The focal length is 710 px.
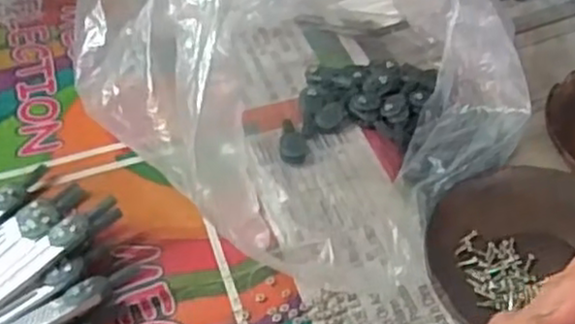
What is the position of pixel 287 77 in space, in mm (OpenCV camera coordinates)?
(0, -55, 457)

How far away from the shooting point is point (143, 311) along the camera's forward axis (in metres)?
0.340

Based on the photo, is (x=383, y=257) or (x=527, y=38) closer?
(x=383, y=257)

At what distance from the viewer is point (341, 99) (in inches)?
16.59

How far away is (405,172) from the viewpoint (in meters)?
0.374

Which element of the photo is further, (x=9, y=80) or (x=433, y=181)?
(x=9, y=80)

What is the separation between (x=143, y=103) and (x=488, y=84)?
187 mm

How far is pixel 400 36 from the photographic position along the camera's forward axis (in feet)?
1.553

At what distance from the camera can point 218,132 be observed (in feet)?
1.215

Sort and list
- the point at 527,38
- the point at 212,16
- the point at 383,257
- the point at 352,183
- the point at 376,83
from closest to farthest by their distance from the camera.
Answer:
1. the point at 212,16
2. the point at 383,257
3. the point at 352,183
4. the point at 376,83
5. the point at 527,38

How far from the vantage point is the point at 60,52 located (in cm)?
48.1

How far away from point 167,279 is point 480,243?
0.154 metres

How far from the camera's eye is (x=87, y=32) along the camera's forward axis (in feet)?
1.455

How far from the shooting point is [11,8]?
1.700ft

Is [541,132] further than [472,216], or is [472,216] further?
[541,132]

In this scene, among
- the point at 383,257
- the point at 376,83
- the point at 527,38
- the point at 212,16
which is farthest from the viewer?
the point at 527,38

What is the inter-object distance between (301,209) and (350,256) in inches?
1.55

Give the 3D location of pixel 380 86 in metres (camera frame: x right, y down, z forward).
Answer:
(0.057, -0.046, 0.428)

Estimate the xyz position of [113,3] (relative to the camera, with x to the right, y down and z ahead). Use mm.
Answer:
(-107, -99, 450)

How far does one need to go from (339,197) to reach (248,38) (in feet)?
0.516

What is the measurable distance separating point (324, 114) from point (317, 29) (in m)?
0.098

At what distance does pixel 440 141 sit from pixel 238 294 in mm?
136

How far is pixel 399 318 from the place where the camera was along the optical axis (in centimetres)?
33.0
